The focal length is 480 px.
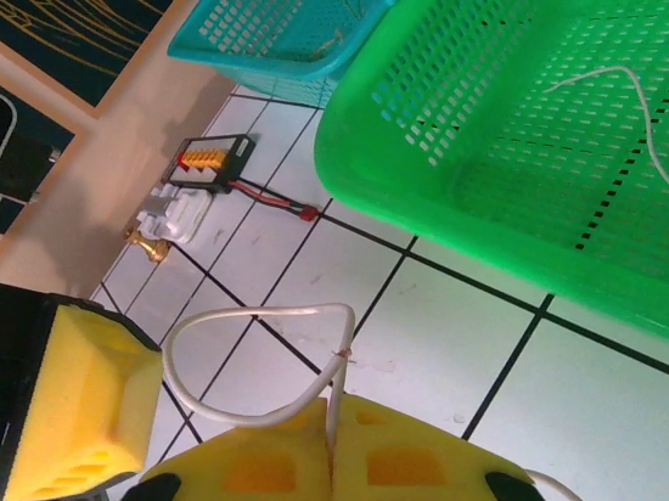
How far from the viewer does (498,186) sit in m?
0.303

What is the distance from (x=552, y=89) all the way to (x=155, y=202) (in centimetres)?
43.7

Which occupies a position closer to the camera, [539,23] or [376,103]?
[376,103]

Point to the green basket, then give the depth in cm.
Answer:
(501, 108), 32.5 cm

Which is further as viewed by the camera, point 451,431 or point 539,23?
point 539,23

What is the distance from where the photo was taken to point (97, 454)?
0.110 m

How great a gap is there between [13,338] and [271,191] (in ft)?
1.060

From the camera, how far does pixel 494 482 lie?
62mm

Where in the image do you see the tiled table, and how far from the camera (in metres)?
(453, 350), 0.275 metres

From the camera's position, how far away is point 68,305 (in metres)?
0.152

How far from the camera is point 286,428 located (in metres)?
0.078

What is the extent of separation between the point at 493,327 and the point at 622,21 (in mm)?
211

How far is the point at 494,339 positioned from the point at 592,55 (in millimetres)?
193

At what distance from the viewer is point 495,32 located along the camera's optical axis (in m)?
0.321

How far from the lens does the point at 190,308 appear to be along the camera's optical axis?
0.458 metres

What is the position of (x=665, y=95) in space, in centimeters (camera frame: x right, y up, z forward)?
(17.9, 8.4, 26.3)

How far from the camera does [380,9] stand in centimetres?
29.0

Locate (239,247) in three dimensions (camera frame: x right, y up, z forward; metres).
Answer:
(-0.091, 0.003, 0.454)

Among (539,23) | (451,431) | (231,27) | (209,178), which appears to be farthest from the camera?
(231,27)
